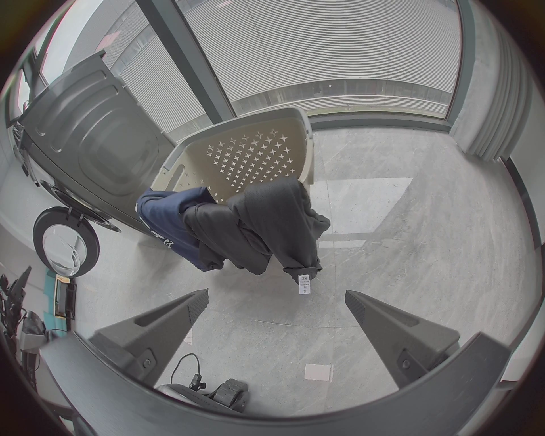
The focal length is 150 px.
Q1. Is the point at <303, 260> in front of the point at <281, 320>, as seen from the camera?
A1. Yes.

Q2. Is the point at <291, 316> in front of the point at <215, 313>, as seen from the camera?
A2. Yes.

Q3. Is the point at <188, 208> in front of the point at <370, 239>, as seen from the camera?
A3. Yes.

